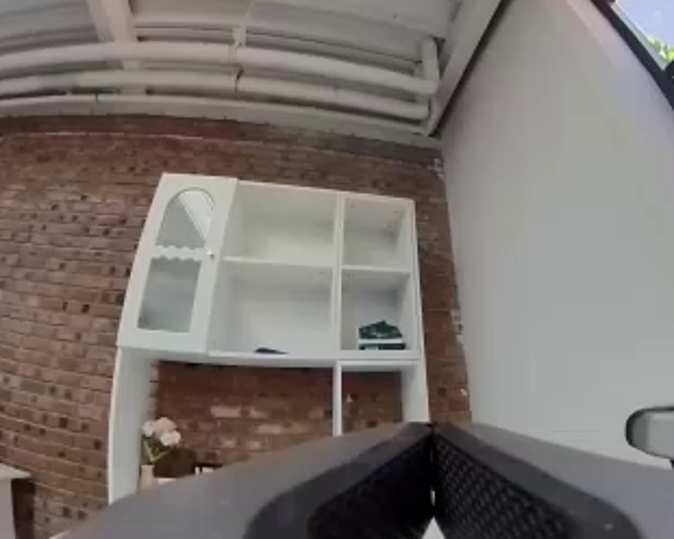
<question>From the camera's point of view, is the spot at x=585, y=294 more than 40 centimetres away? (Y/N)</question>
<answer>Y</answer>
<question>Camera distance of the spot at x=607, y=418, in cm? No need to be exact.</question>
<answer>About 64 centimetres</answer>
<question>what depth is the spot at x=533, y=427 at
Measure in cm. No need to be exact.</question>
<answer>About 92 centimetres</answer>
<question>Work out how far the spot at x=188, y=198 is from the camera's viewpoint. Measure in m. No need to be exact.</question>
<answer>About 1.27 metres</answer>
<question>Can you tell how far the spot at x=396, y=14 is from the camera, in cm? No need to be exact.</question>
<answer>About 150 centimetres</answer>
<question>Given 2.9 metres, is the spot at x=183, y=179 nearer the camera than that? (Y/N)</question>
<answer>Y</answer>
